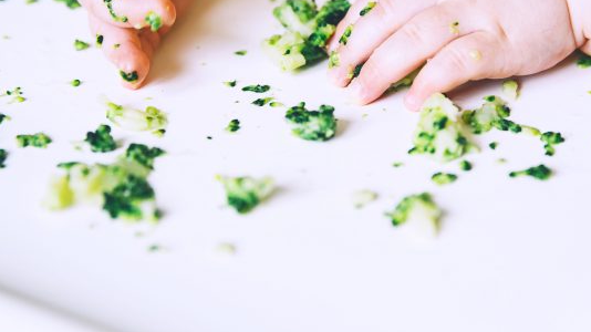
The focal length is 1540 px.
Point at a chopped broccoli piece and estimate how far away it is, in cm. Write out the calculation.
Location: (110, 186)
Edges: (50, 188), (151, 185)
Span in the image = sqrt((151 - 50)^2 + (188 - 185)^2) = 101 px
Real span ≈ 3.8 cm
Distance = focal length * real span / span in the image = 1540 * 3.8 / 101 = 57.9 cm
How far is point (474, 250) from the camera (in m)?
0.555
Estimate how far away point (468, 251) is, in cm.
55.5
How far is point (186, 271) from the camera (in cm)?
55.0
